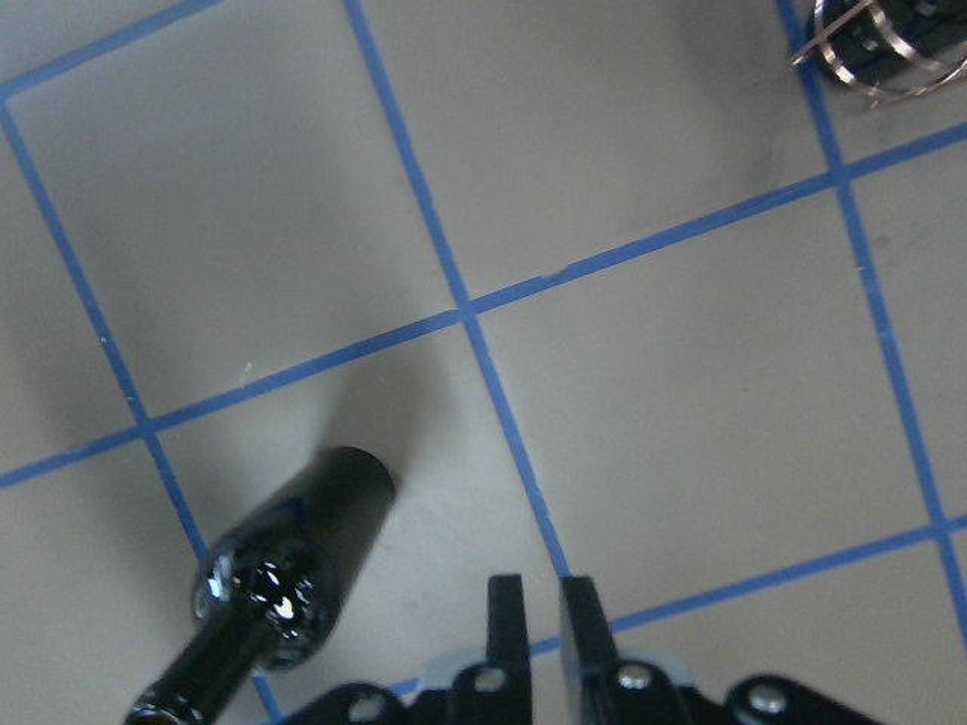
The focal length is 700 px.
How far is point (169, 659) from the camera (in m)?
0.516
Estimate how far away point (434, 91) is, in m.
0.433
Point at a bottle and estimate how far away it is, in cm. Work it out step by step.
Location: (277, 577)
Edge pixels: (199, 566), (331, 629)
Size in pixels = sqrt((331 - 199)^2 + (629 - 566)^2) = 146 px
Real size ≈ 7.0 cm
Depth = focal length * real size / size in pixels = 700 * 7.0 / 146 = 33.6 cm
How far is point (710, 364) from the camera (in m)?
0.449
